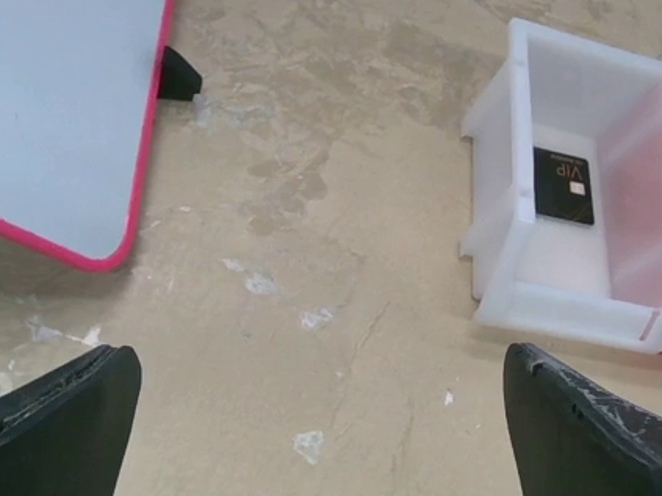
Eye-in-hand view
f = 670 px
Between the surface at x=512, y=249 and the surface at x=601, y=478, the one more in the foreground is the surface at x=601, y=478.
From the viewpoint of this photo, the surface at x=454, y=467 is 0.362 m away.
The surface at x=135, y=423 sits 0.331 m from the camera.
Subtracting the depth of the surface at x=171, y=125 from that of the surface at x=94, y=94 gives -0.061 m.
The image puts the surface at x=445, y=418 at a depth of 0.372 m.
